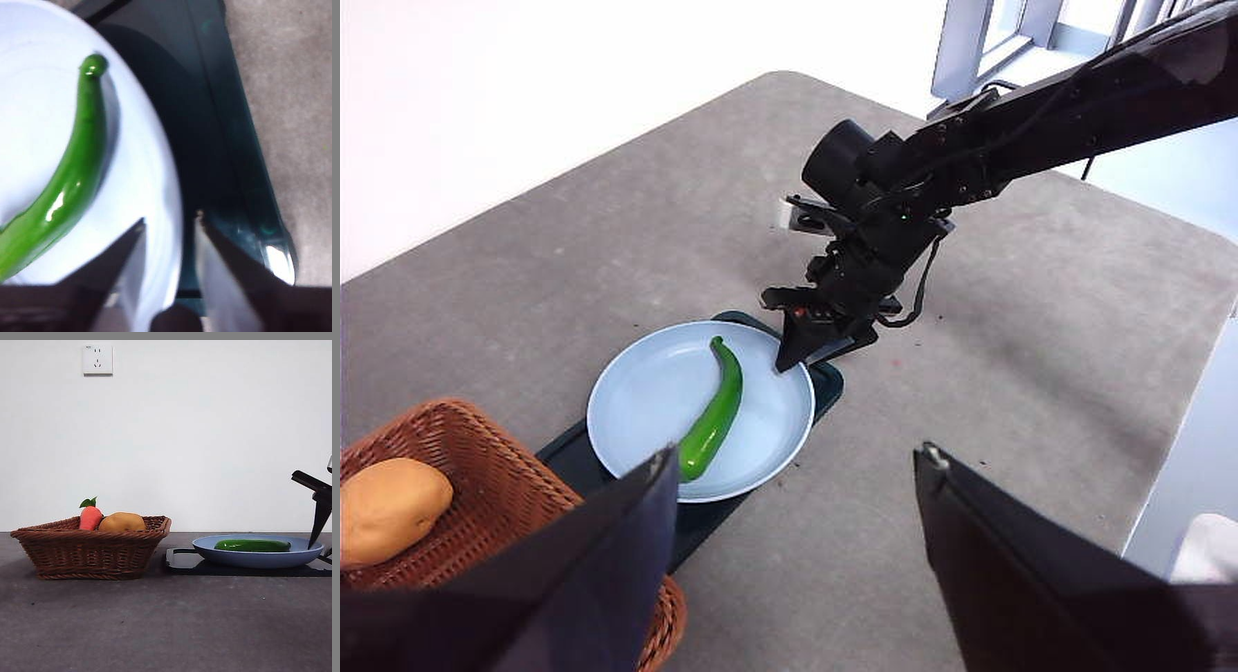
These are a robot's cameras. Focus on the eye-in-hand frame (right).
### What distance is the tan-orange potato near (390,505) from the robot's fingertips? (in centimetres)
43.6

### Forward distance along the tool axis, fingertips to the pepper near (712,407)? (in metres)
0.398

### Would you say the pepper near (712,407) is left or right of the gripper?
left

